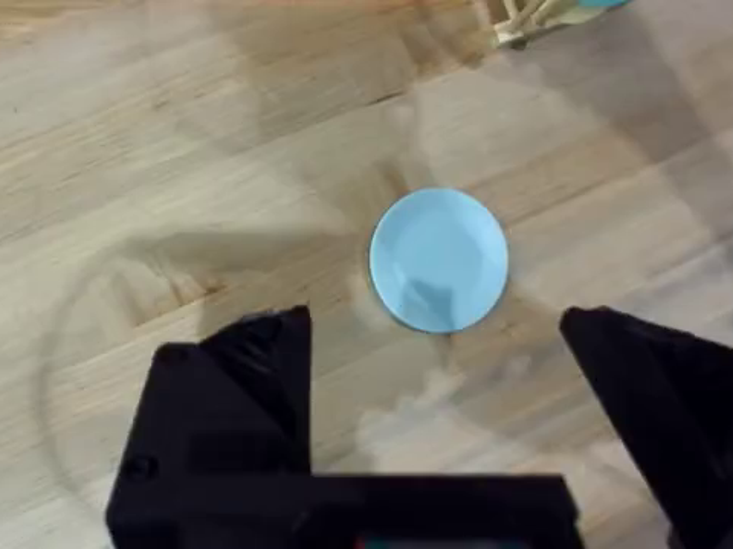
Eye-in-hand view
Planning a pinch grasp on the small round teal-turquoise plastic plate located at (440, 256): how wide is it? approx. 11.3 cm
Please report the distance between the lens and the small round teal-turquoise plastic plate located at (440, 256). approx. 44.3 cm
